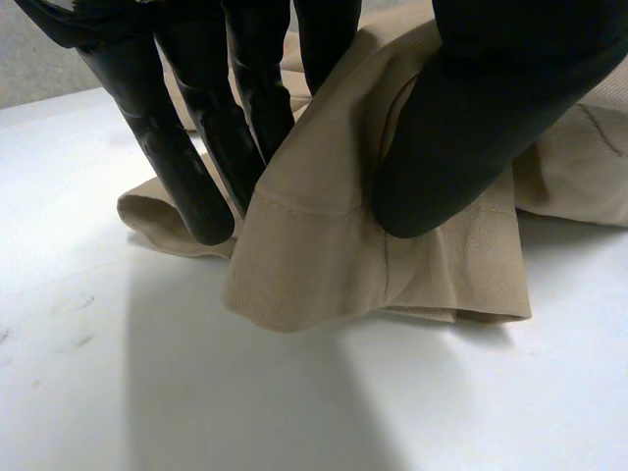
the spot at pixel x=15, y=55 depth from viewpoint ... 55.3 cm
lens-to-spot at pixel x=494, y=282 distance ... 12.6 cm
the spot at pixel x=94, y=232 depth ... 21.2 cm
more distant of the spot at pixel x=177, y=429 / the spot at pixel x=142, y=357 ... The spot at pixel x=142, y=357
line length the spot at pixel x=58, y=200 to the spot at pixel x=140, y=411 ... 19.3 cm
